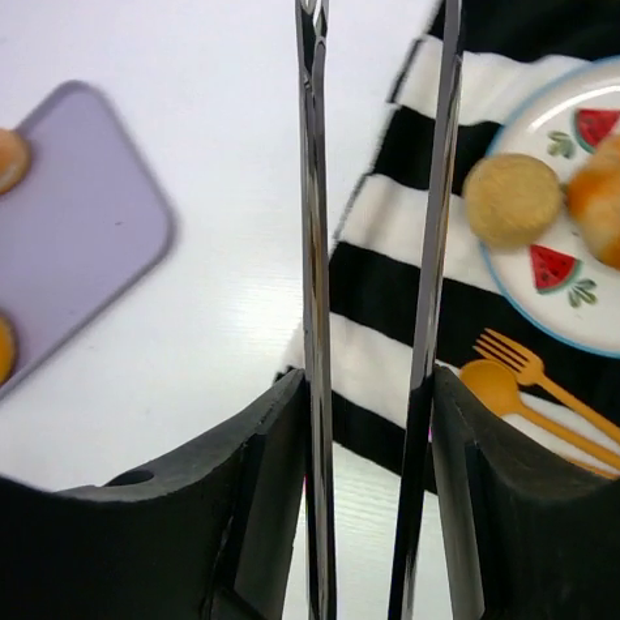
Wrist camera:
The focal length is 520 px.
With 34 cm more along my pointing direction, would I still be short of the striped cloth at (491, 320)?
no

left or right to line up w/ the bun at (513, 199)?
Pretty sure it's right.

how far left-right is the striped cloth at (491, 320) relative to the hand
It comes to 7.8 cm to the right.

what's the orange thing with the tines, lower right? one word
Fork

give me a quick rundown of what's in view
A white tabletop with a pale purple board or tray on the left, holding two partly visible round items. On the right, a black and white striped cloth has a fork, a spoon and a blue-rimmed plate with round bread-like items on it. The gripper's dark fingers and two thin metallic strips cover the middle and bottom.

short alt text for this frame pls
Gripper over a table with plate and utensils

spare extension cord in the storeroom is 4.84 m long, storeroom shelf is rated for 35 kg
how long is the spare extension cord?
4.84 m

